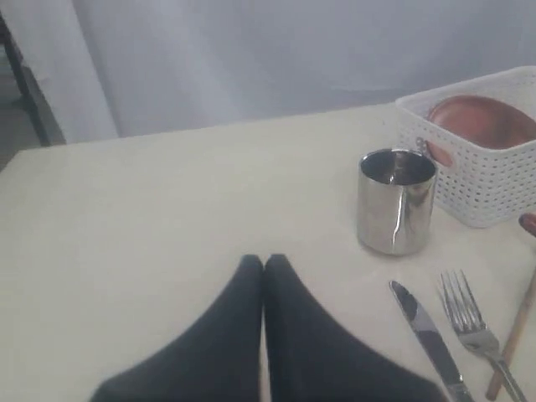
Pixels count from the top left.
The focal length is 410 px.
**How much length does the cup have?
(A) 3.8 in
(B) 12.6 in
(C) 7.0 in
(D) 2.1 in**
A

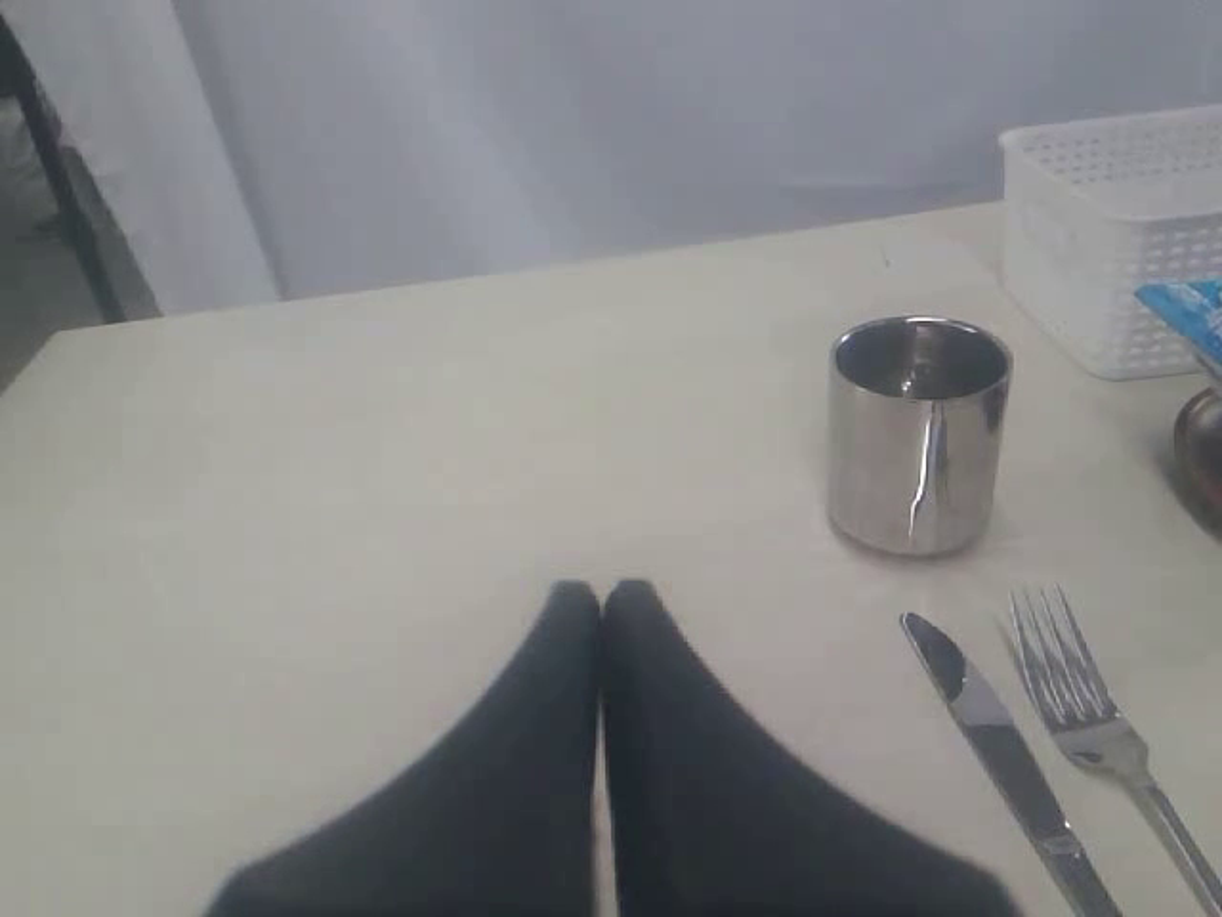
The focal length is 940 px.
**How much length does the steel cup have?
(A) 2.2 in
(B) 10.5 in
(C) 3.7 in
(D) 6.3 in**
C

